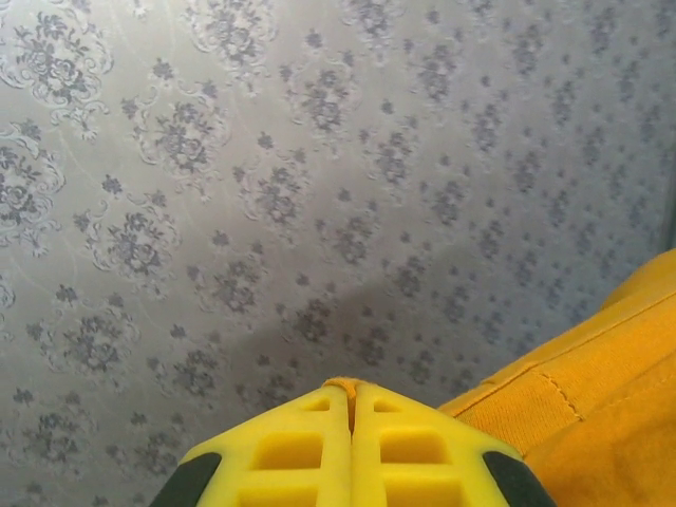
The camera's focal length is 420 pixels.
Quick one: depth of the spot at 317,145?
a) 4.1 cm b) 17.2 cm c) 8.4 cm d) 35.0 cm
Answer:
d
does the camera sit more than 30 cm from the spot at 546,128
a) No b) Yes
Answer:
b
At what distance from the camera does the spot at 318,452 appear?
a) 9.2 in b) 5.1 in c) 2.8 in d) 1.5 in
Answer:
c
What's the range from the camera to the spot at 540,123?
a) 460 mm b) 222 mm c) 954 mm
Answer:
a
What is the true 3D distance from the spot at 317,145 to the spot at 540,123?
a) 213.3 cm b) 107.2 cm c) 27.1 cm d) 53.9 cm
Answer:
c
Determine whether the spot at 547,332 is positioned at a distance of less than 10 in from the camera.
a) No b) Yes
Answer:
a
